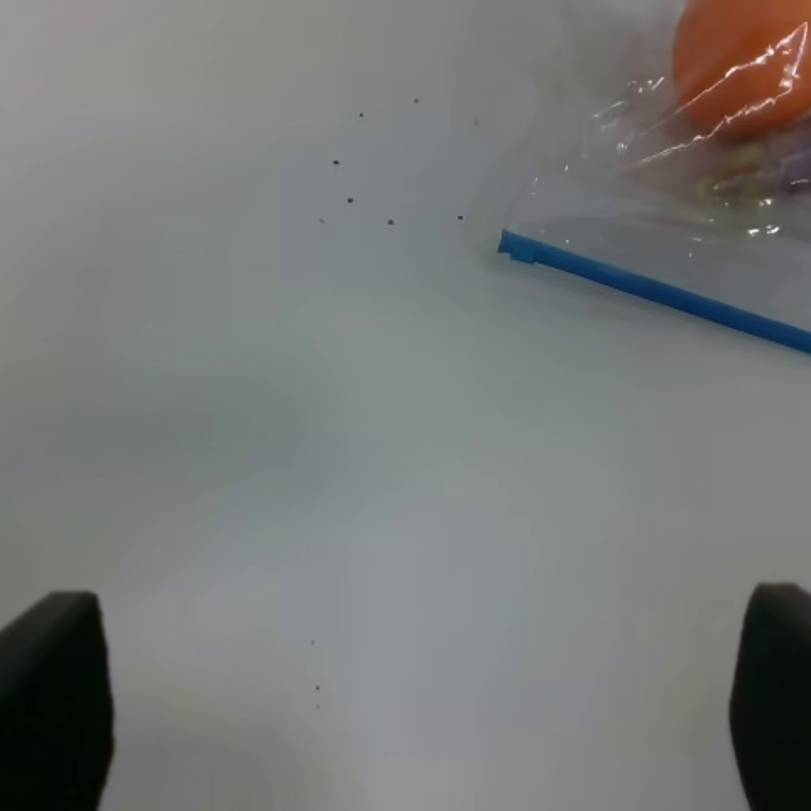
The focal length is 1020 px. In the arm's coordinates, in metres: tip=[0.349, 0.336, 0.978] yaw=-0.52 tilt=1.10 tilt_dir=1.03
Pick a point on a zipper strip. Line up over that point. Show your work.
Zipper strip: pixel (691, 303)
Spot straight below the gripper: below the image
Gap right in the image: about 0.145 m
Gap up in the image: about 0.288 m
Image right, in the arm's axes = (cos(yaw), sin(yaw)) = (cos(-0.52), sin(-0.52)) = (0.868, -0.497)
Image up, in the arm's axes = (-sin(yaw), cos(yaw)) = (0.497, 0.868)
Move = gap right * image right + gap up * image up = 0.145 * (0.868, -0.497) + 0.288 * (0.497, 0.868) = (0.269, 0.178) m
Goal = tip + move = (0.349, 0.336) + (0.269, 0.178) = (0.618, 0.514) m
Length of the move = sqrt(0.269^2 + 0.178^2) = 0.323 m
Lined up already (within 0.02 m)? 0.323 >= 0.02, so no
